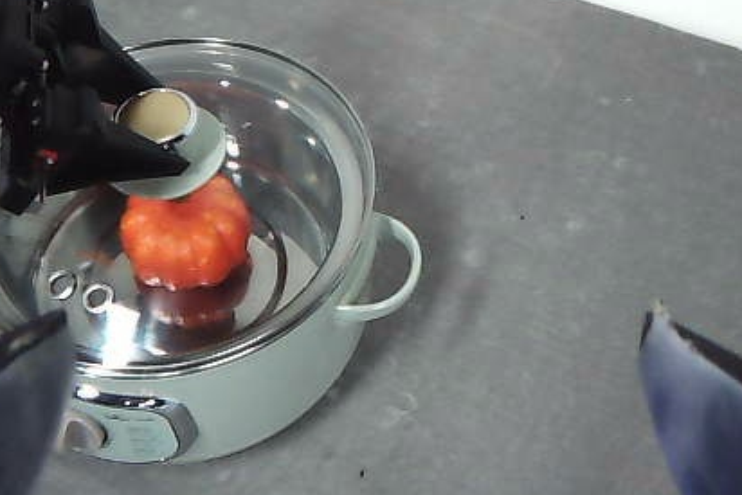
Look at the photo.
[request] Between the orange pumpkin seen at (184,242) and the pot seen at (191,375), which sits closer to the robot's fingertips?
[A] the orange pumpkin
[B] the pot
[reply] B
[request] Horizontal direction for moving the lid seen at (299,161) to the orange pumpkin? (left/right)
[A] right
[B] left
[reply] B
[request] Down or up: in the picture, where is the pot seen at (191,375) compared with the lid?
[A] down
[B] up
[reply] A
